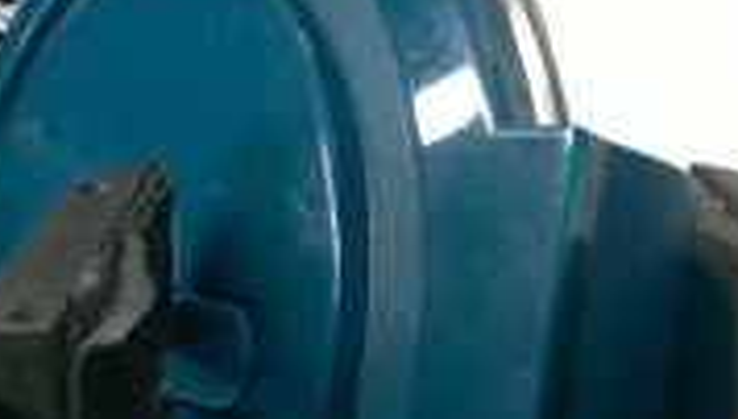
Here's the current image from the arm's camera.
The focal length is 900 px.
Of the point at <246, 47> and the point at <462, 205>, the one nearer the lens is the point at <462, 205>.
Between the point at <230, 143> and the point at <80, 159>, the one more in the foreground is the point at <230, 143>.
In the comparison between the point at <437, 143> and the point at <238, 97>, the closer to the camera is the point at <437, 143>.
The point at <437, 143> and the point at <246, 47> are four centimetres apart.
